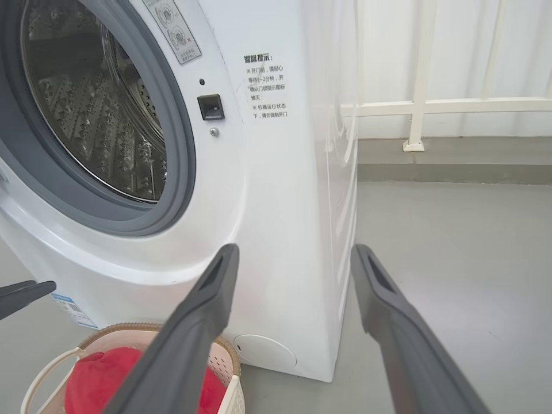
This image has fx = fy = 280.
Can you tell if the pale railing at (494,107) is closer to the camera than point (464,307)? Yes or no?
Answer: No.
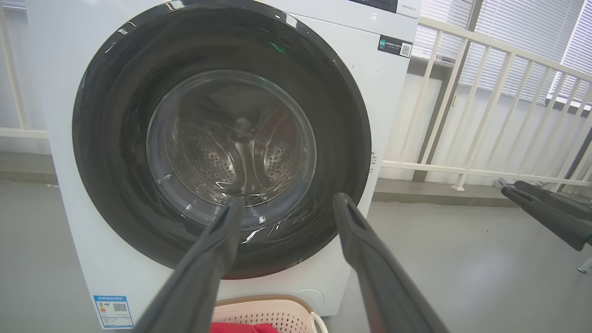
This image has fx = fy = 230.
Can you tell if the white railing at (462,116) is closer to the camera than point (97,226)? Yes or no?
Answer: No.
